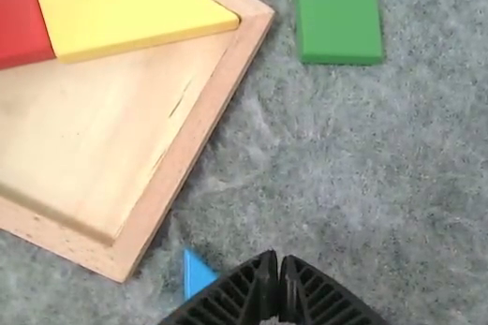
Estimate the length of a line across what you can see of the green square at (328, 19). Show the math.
True span ≈ 3.7 cm
Edges: (295, 19), (379, 19)
Span in pixels = 379 - 295 = 84 px
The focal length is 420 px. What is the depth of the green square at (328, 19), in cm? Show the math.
Distance = focal length × true span / span in pixels = 420 × 3.7 / 84 = 18.5 cm
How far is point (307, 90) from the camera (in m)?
0.182
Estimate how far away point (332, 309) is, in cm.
10.2
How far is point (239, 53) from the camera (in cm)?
17.0
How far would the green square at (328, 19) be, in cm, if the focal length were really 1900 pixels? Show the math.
Distance = focal length × true span / span in pixels = 1900 × 3.7 / 84 = 83.7 cm
